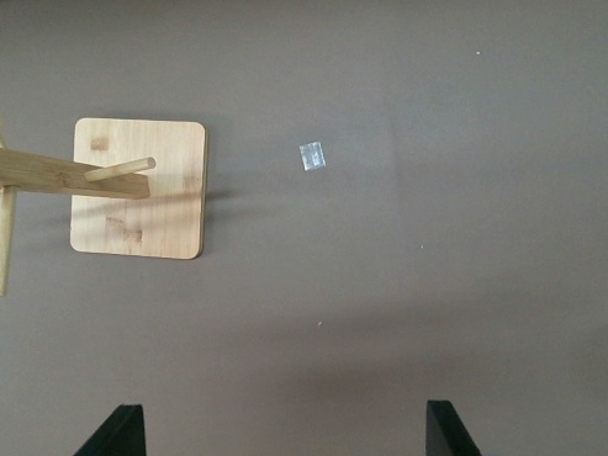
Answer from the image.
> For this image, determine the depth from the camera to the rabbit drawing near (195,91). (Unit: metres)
not in frame
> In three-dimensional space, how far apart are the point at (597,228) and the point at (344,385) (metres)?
0.330
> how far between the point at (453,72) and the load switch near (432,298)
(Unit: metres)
not in frame
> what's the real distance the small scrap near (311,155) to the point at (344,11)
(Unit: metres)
0.167
